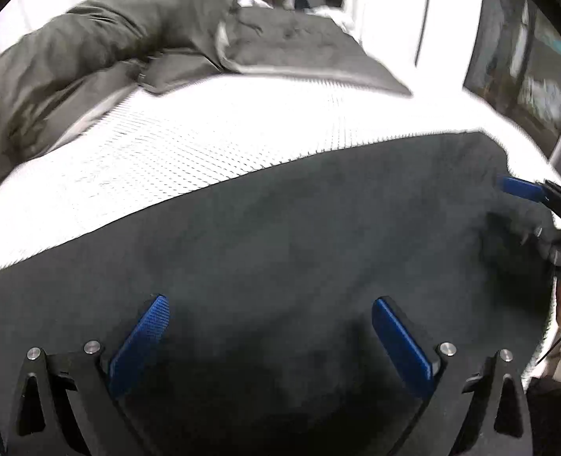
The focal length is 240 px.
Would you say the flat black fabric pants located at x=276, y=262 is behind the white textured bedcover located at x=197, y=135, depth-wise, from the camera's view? no
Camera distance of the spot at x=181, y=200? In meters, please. approximately 0.224 meters
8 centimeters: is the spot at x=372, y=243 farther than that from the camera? yes
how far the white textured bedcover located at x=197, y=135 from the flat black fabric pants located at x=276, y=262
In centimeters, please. approximately 24.7 centimeters
